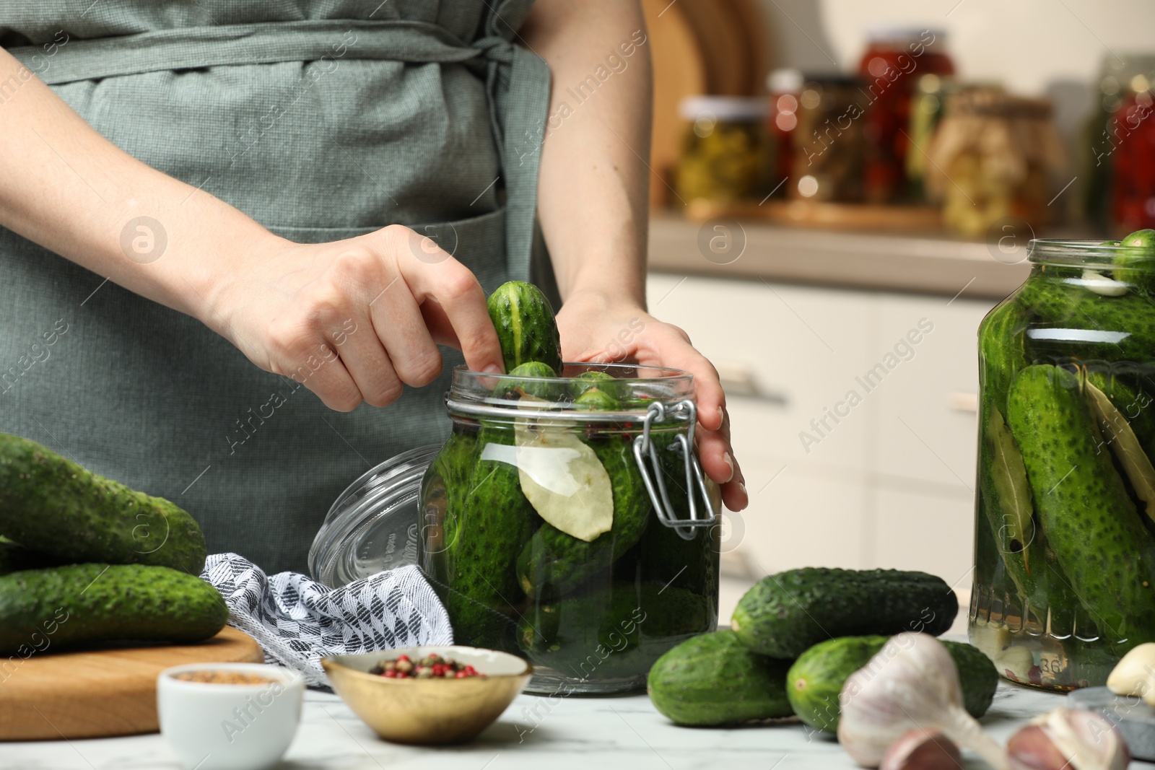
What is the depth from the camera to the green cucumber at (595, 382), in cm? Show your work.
Edge pixels: (575, 386), (616, 389)
Physical size parallel to the image plane ~ 1.8 cm
Size in pixels = sqrt((616 - 575)**2 + (389 - 386)**2) = 41 px
Focal length ~ 2890 px
Depth = focal length * physical size / size in pixels = 2890 * 1.8 / 41 = 126.9 cm
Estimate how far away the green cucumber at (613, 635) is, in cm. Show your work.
Edge pixels: (523, 651), (709, 603)
Physical size parallel to the image plane ~ 8.4 cm
Size in pixels = sqrt((709 - 523)**2 + (651 - 603)**2) = 192 px
Depth = focal length * physical size / size in pixels = 2890 * 8.4 / 192 = 126.4 cm
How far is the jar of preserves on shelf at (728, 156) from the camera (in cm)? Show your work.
Edge pixels: (722, 96), (722, 203)
Physical size parallel to the image plane ~ 13.7 cm
Size in pixels = 203 - 96 = 107 px
Depth = focal length * physical size / size in pixels = 2890 * 13.7 / 107 = 370.0 cm
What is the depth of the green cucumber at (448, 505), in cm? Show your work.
Edge pixels: (462, 426), (430, 582)
Physical size parallel to the image plane ~ 7.1 cm
Size in pixels = sqrt((462 - 430)**2 + (582 - 426)**2) = 159 px
Depth = focal length * physical size / size in pixels = 2890 * 7.1 / 159 = 129.1 cm
